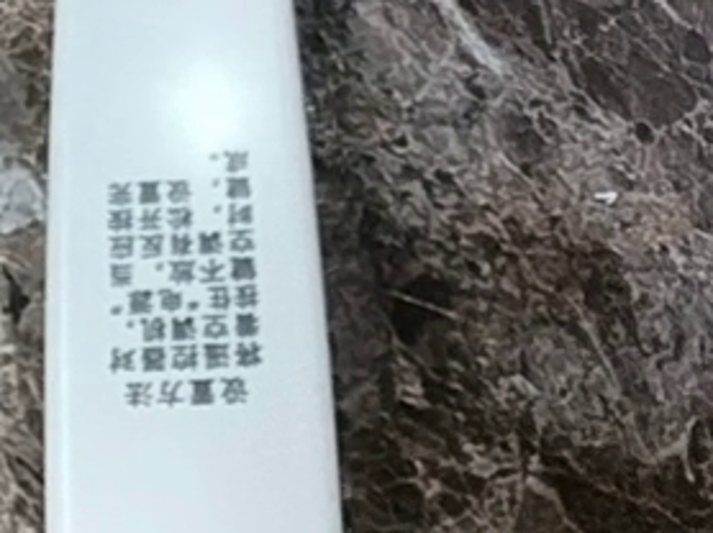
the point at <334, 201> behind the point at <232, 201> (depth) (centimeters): 3.0
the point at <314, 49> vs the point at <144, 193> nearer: point at <144, 193>
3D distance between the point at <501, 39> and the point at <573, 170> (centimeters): 2.3
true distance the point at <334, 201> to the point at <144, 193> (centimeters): 3.6
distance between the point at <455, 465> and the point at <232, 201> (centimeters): 4.7
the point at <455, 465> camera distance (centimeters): 11.2
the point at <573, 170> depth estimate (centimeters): 12.7
